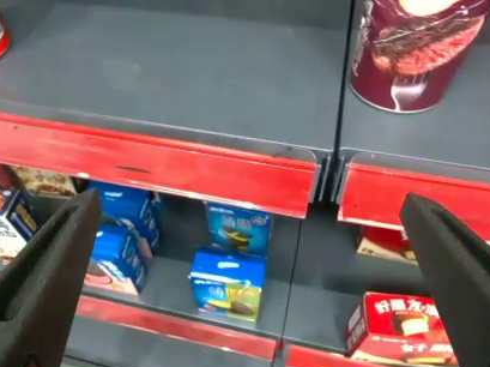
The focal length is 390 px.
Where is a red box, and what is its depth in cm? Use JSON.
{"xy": [397, 331], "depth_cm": 46.2}
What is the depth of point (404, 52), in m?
0.221
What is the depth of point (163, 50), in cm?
30.0
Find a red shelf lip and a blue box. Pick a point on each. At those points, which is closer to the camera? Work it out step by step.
Red shelf lip: pixel (212, 173), depth ~ 25.6 cm
Blue box: pixel (225, 276), depth ~ 45.3 cm
Comparison: 25.6 < 45.3
Closer to the camera: red shelf lip
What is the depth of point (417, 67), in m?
0.226
